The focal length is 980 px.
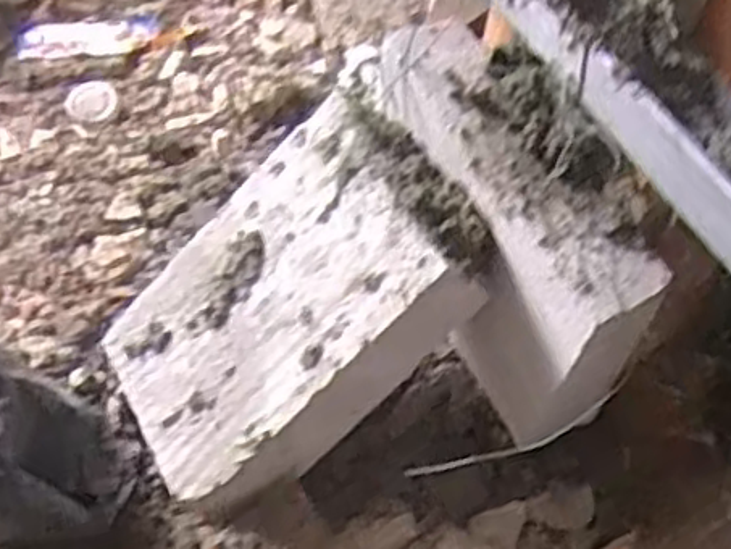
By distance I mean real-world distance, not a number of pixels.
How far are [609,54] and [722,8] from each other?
0.073 m

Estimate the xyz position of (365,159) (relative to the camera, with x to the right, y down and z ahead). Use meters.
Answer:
(0.000, -0.087, 0.738)

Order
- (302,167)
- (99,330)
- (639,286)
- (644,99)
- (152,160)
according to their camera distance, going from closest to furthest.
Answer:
(644,99) → (639,286) → (302,167) → (99,330) → (152,160)

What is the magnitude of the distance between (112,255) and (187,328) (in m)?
0.184

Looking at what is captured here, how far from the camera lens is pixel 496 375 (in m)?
0.746

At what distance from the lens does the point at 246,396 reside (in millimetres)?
742

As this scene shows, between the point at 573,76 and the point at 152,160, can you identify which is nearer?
the point at 573,76

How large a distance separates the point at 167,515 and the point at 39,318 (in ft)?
0.758

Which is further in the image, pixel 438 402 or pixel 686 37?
pixel 438 402

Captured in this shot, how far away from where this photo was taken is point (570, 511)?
77.3 cm

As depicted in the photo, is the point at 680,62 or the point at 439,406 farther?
the point at 439,406

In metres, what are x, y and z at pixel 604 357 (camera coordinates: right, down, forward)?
(0.169, 0.059, 0.688)

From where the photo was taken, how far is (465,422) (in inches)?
32.10

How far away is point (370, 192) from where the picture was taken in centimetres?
72.8

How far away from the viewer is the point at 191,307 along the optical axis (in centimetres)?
78.7

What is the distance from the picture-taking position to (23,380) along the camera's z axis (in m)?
0.687

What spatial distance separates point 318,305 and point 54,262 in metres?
0.331

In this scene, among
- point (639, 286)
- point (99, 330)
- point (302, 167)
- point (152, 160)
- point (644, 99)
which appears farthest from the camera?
point (152, 160)

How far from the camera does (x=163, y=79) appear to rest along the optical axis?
108.2 centimetres

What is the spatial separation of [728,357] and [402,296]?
0.327 m

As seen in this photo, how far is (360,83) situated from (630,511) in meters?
0.553

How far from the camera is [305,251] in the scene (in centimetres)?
74.7

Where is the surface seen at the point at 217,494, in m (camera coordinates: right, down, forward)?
(-0.113, 0.167, 0.745)
